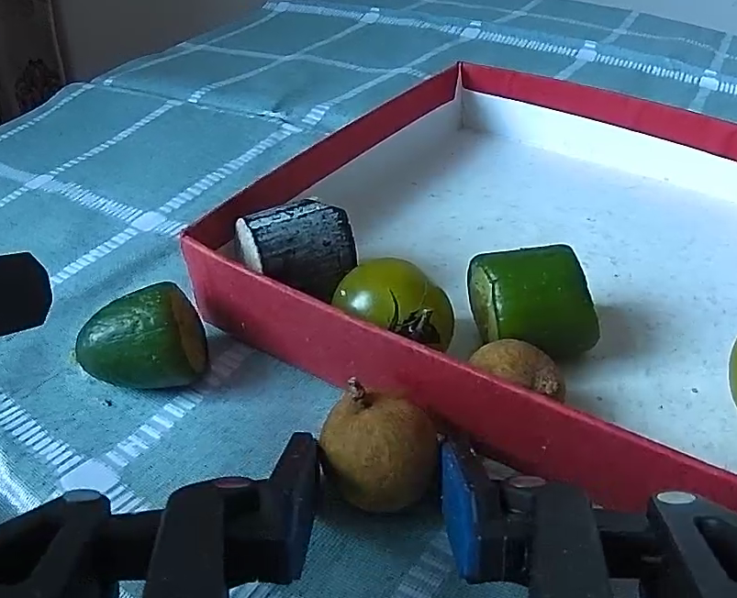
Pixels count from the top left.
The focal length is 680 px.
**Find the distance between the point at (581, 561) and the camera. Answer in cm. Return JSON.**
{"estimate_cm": 7.3}

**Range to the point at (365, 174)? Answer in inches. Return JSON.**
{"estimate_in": 10.9}

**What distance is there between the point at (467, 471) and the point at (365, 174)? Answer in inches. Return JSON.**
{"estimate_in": 7.4}

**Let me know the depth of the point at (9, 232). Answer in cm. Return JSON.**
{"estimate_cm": 27.9}

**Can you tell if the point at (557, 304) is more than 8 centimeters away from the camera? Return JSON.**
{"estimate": true}

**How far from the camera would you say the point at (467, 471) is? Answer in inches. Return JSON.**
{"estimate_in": 4.3}

